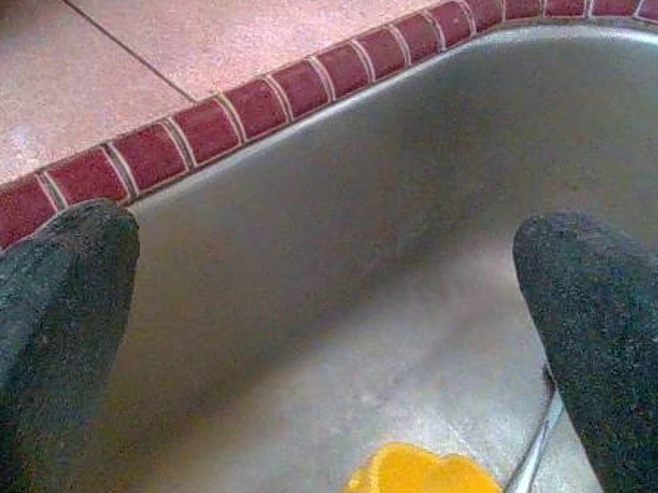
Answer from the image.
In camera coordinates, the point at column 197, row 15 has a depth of 23.0 cm.
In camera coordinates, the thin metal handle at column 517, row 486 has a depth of 26.1 cm.
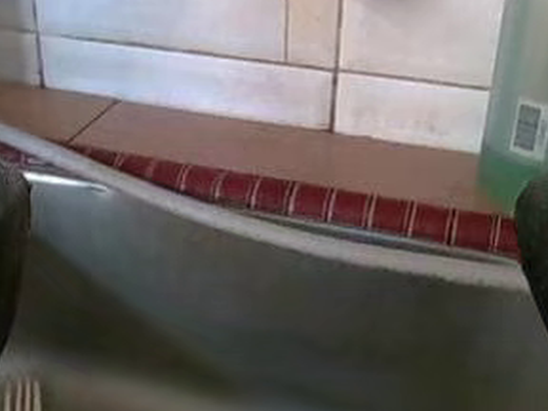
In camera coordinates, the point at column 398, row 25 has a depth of 41.4 cm.
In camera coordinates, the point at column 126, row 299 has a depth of 42.5 cm.
